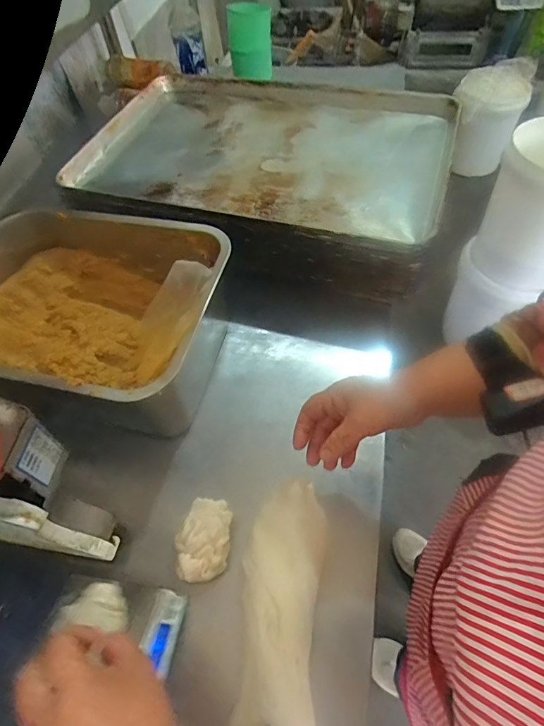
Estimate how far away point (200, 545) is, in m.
0.431
